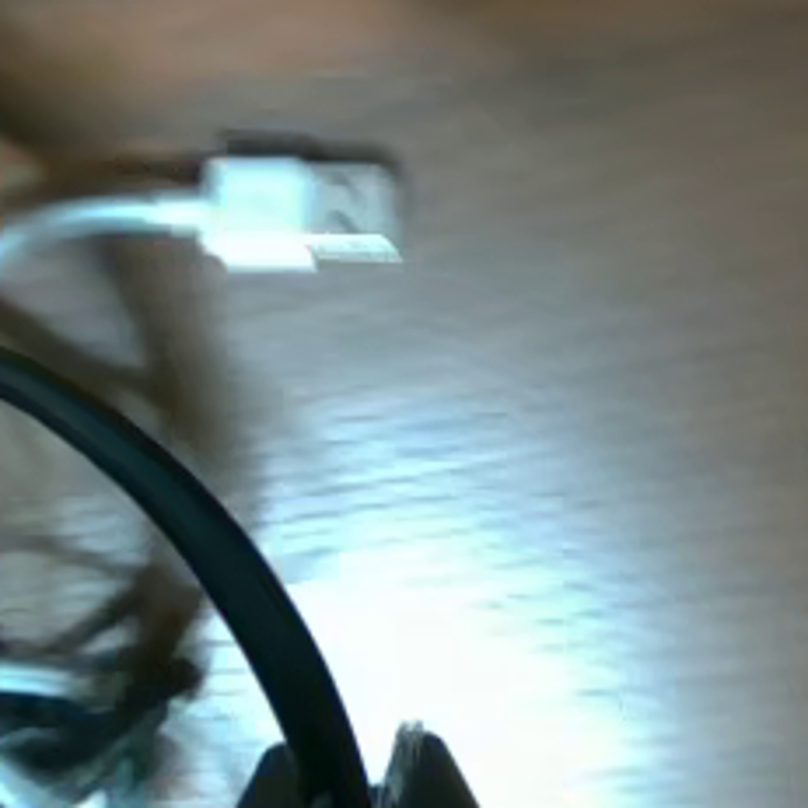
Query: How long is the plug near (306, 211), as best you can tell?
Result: Roughly 28 mm.
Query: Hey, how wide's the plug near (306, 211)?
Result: Around 16 mm, I'd say.
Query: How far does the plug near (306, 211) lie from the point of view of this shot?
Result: The depth is 168 mm.
